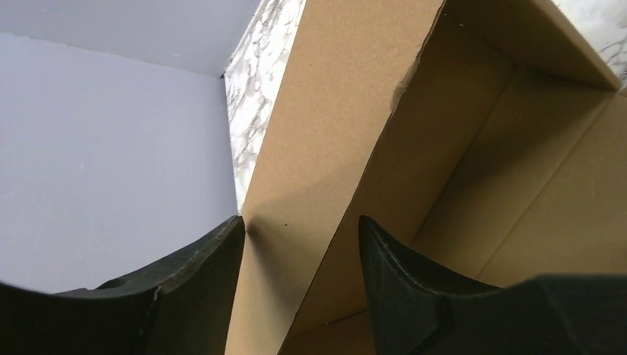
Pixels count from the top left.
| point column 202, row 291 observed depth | 3.6 inches |
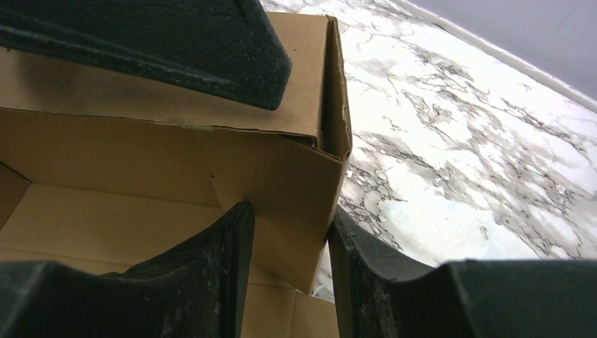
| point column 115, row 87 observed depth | 3.8 inches |
